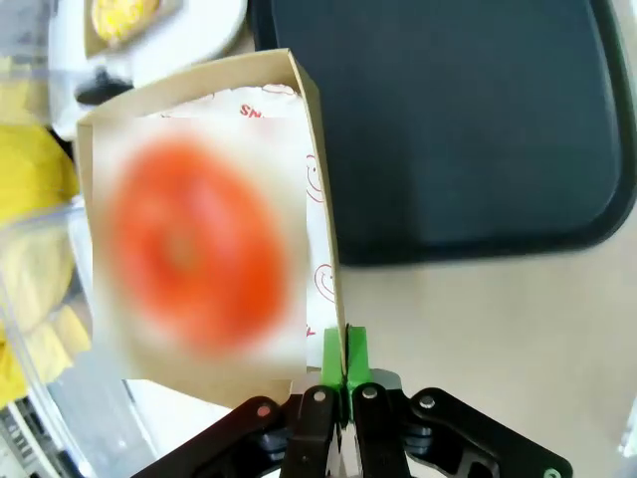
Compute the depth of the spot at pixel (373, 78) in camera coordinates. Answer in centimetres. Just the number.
23.2
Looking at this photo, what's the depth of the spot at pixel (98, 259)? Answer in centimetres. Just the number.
19.2
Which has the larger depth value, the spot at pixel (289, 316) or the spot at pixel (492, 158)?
spot at pixel (492, 158)
